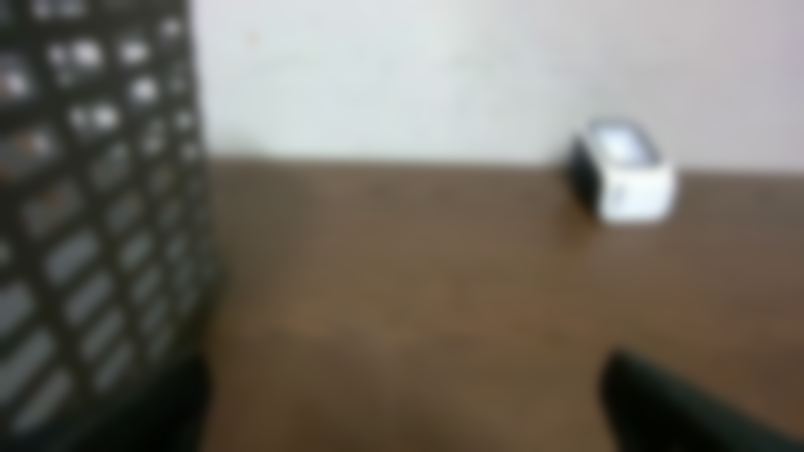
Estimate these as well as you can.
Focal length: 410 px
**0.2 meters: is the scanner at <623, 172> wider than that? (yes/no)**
No.

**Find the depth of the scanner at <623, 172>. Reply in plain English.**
Around 0.458 meters.

